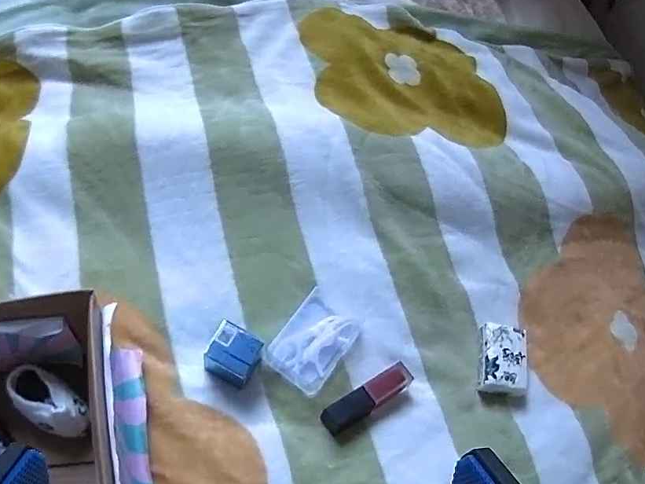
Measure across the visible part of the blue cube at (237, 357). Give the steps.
True span ~ 4.0 cm
Opposite edges: (209, 343), (256, 366)
Span in the image = sqrt((256 - 209)**2 + (366 - 343)**2) = 52 px
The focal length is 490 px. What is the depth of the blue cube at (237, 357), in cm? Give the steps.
Depth = focal length * true span / span in the image = 490 * 4.0 / 52 = 37.7 cm
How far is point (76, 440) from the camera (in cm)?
35.3
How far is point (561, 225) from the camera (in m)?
0.456
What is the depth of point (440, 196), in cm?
45.6
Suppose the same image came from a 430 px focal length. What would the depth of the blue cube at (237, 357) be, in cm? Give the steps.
Depth = focal length * true span / span in the image = 430 * 4.0 / 52 = 33.1 cm
